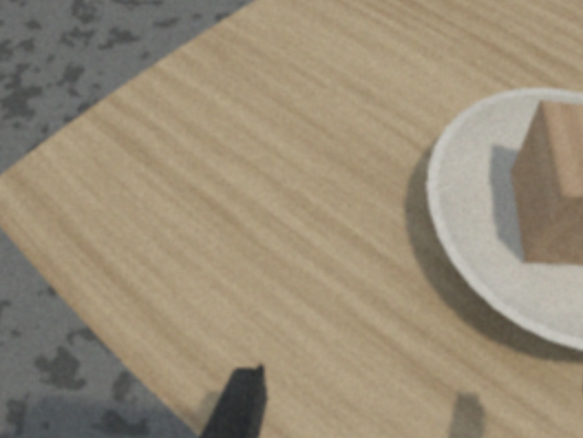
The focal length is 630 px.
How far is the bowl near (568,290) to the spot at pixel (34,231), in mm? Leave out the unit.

168

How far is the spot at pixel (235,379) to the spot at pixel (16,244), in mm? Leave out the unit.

115

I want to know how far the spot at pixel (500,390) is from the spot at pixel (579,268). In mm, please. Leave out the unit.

48

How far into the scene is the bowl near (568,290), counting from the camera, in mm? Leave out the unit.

174

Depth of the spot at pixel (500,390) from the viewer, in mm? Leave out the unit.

162

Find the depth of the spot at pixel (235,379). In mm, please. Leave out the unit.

110

